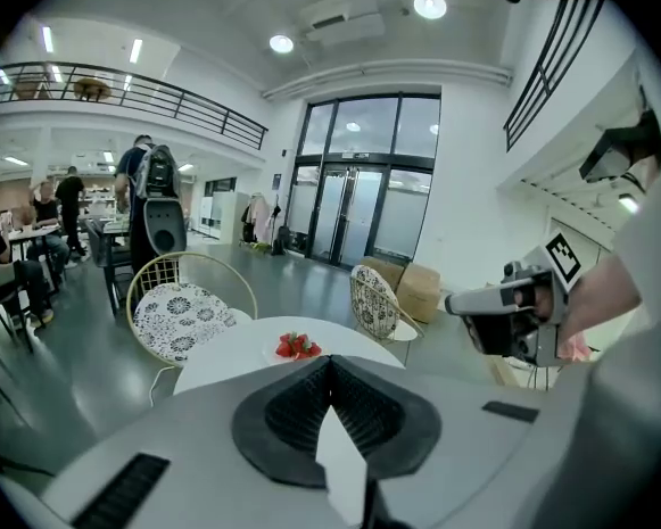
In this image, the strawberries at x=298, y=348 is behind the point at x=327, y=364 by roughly 0.3 metres.
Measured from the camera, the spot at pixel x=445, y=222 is 2.8 metres away.
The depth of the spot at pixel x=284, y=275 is 3.2 metres.
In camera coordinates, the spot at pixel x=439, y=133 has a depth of 2.6 metres.
